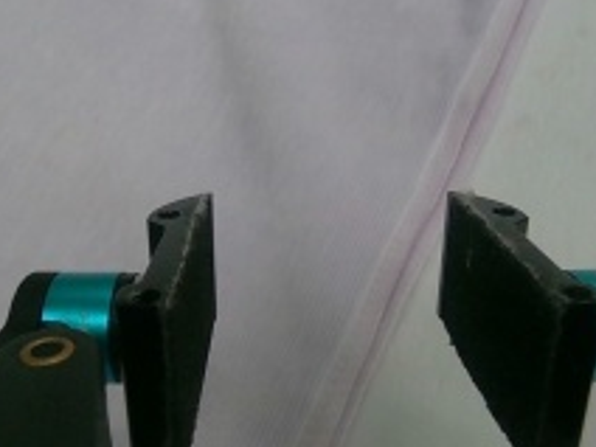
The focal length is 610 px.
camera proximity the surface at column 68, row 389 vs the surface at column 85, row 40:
The surface at column 68, row 389
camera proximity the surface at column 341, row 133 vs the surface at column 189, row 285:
The surface at column 189, row 285
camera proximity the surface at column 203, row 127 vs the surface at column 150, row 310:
The surface at column 150, row 310
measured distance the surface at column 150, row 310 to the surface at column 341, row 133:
11.4 cm
